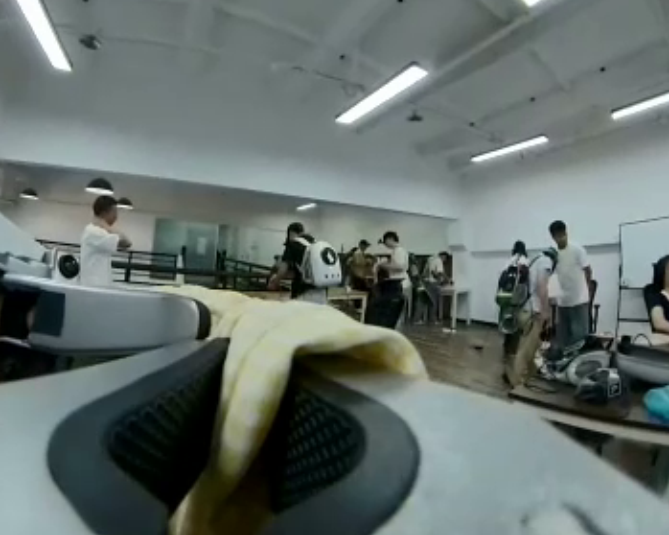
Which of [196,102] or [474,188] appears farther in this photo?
[474,188]

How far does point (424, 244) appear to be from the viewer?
5.86 metres

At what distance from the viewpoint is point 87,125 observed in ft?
7.92

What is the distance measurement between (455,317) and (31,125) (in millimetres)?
7494

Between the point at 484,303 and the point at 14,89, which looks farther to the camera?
the point at 484,303

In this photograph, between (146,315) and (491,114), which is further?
(491,114)

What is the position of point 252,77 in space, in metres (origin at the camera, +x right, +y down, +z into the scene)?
(-0.981, -2.500, 3.193)

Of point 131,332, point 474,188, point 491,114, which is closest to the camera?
point 131,332

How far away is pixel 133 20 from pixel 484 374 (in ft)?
18.39

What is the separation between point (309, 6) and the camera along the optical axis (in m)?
2.17

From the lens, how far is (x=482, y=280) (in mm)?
5731

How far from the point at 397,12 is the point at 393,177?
2.85 m

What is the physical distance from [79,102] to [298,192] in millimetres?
3306

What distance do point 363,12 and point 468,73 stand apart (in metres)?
1.47

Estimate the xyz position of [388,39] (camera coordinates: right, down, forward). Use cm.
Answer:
(75.3, -241.9, 266.6)

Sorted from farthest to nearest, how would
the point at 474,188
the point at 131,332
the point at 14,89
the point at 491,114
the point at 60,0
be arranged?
the point at 474,188
the point at 491,114
the point at 14,89
the point at 60,0
the point at 131,332

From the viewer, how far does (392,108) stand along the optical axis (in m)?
3.86

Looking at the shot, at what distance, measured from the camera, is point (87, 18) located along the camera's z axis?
5.181 ft

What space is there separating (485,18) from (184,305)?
3.70 metres

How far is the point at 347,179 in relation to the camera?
4493 millimetres

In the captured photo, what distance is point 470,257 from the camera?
19.206 feet

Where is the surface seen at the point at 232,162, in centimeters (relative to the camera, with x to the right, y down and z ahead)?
(-131.9, -139.3, 351.7)

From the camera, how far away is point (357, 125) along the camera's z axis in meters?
4.35
